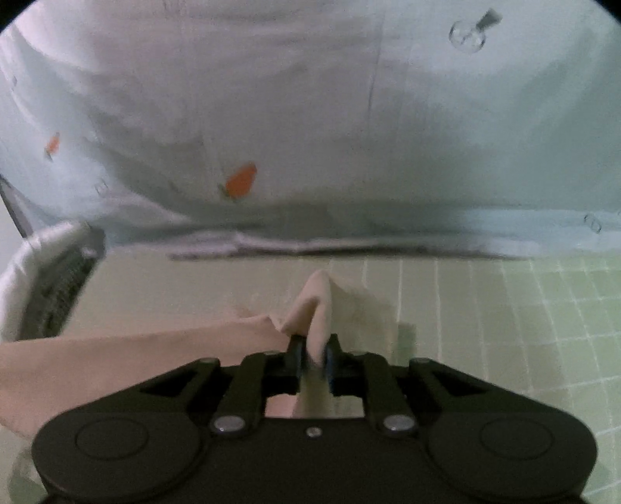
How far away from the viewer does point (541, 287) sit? 21.7 centimeters
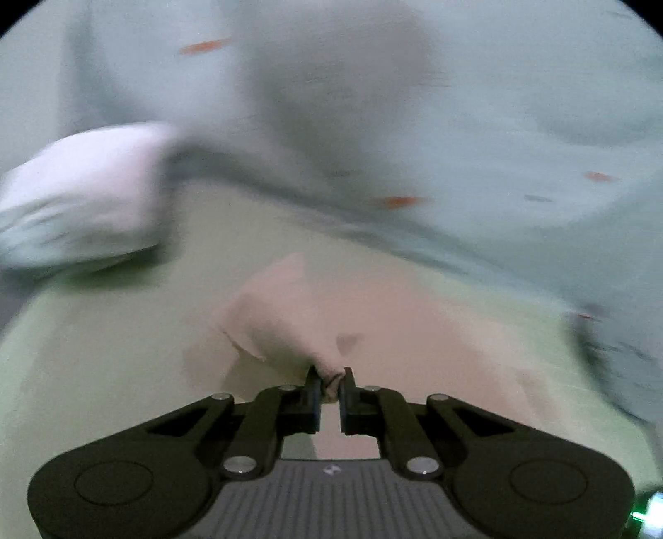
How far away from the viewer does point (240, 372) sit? 28.9 centimeters
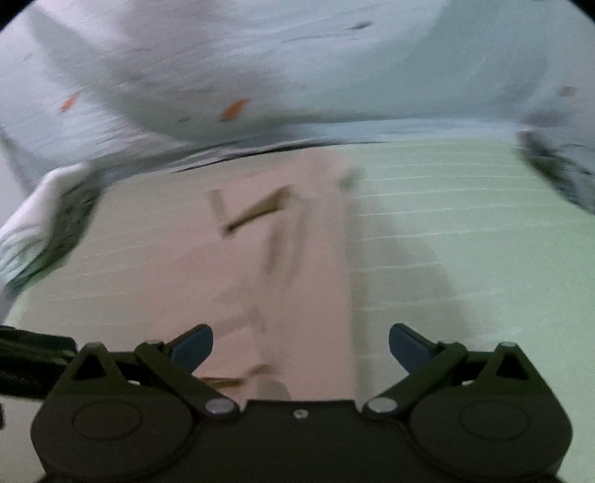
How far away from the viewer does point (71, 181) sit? 45.6 centimeters
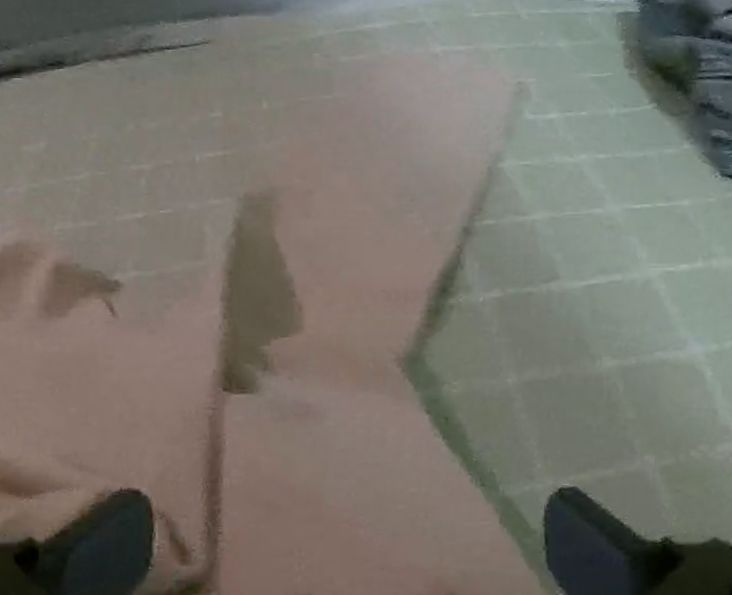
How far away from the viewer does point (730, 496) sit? 23.5 centimeters
